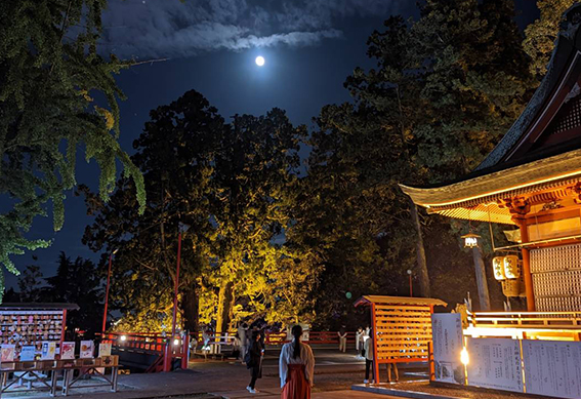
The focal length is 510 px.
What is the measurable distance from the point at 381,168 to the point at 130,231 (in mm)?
14815

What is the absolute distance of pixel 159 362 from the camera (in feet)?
67.4

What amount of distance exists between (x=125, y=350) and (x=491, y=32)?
77.7 feet

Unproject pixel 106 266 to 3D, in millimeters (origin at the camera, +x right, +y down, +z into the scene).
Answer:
(-10564, 3798, 30173)

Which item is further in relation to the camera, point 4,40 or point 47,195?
point 47,195

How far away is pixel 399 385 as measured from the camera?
14.2 m

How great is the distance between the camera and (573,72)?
1352cm

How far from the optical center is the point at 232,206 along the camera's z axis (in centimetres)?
2959

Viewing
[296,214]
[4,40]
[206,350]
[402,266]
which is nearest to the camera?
[4,40]

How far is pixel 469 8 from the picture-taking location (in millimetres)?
26154

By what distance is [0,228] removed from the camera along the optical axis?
12.7 m

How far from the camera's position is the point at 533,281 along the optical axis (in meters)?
14.9

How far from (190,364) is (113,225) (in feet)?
35.7

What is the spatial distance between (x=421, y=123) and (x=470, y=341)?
634 inches

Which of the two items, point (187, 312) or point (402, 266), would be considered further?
point (402, 266)

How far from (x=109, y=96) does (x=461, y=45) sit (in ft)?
64.6

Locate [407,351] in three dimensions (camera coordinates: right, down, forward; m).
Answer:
(3.31, 4.27, 14.60)

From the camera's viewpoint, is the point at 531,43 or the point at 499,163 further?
the point at 531,43

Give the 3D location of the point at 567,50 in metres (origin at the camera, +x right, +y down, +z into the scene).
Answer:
(7.74, -4.15, 13.93)

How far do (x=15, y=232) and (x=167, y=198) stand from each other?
669 inches

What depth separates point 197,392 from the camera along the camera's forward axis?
1439 cm

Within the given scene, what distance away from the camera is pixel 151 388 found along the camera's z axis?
15.2 m

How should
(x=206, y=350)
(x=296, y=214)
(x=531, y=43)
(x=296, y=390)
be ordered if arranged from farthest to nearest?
(x=296, y=214) → (x=206, y=350) → (x=531, y=43) → (x=296, y=390)
